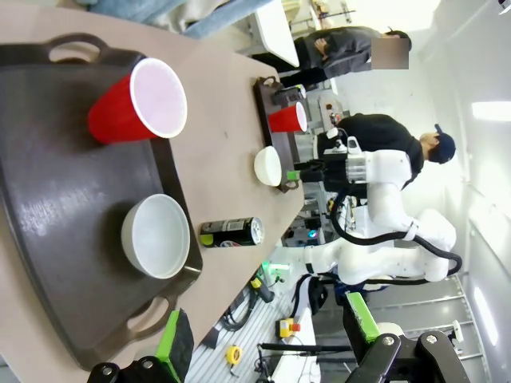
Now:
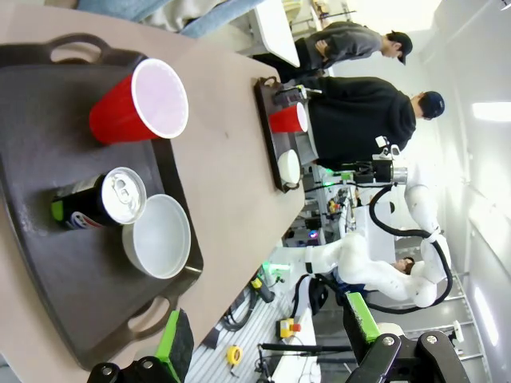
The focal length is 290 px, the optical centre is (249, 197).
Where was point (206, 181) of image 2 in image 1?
[205, 181]
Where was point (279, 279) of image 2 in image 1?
[278, 279]
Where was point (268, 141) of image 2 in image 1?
[267, 141]
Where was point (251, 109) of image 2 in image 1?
[251, 109]
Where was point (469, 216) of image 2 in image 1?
[469, 216]
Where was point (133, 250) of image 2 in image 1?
[132, 250]
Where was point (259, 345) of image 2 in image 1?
[259, 345]
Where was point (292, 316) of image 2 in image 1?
[292, 316]
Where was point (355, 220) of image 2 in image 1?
[355, 220]
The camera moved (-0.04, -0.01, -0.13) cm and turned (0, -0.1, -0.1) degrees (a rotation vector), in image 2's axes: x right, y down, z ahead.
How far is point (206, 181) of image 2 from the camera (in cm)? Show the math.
Match in image 1: (205, 181)
Lens distortion: small
Without the rotation = (205, 181) rotated by (0, 0.1, 0.1) degrees = (206, 181)
Disparity in x = 206 − 206 = 0 px, too small to triangulate
Depth by eye ≈ 59.8 cm
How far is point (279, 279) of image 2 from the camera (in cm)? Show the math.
Match in image 1: (278, 279)
Lens distortion: small
Without the rotation = (278, 279) rotated by (0, 0.1, 0.1) degrees = (278, 279)
Disparity in x = 278 − 279 = -1 px, too small to triangulate
Depth by eye ≈ 108.5 cm
